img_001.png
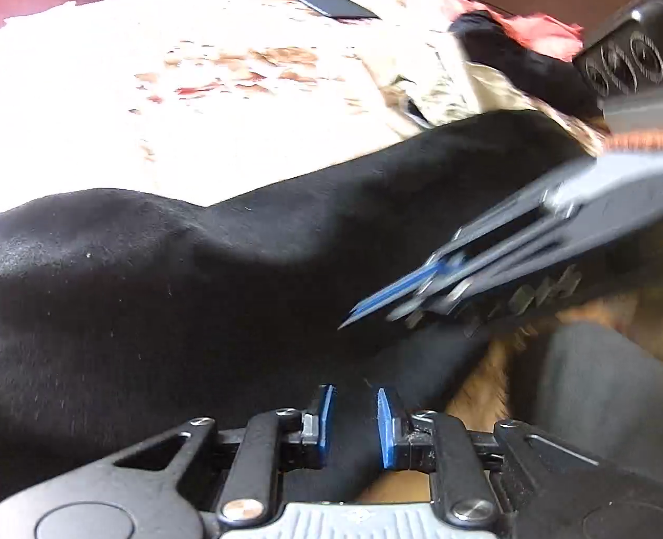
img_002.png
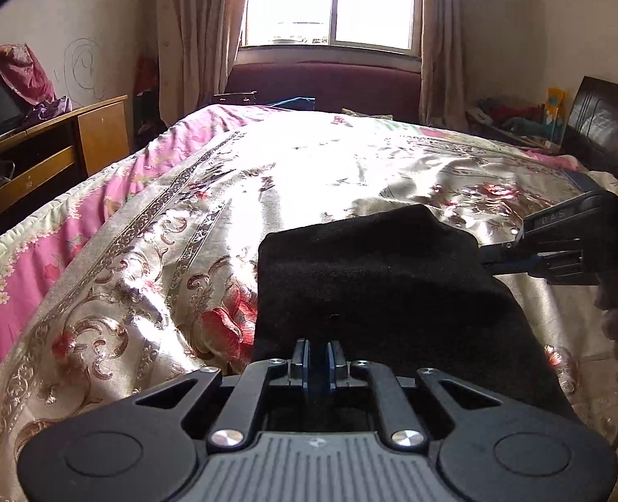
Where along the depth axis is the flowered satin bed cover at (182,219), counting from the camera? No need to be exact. 34 centimeters or so.
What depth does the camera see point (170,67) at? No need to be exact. The camera is 169 centimeters from point (170,67).
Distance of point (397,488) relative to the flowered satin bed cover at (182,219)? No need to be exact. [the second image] The distance is about 35 centimeters.
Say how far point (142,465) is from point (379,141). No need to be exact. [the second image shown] About 81 centimeters.
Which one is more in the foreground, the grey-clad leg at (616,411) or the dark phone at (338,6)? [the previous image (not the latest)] The grey-clad leg is nearer the lens.
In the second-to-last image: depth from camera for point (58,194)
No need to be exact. I'd estimate 18 centimeters.
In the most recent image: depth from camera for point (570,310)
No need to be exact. Close to 25 centimeters.
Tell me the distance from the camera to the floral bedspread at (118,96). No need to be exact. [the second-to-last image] That's 36 centimeters.
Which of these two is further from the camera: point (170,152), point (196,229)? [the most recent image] Point (170,152) is farther.
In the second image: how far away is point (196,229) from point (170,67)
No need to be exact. Roughly 201 centimeters in a straight line.
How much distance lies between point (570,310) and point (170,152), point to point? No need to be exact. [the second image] Close to 81 centimeters.
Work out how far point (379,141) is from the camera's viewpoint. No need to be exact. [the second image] It's about 76 centimeters away.
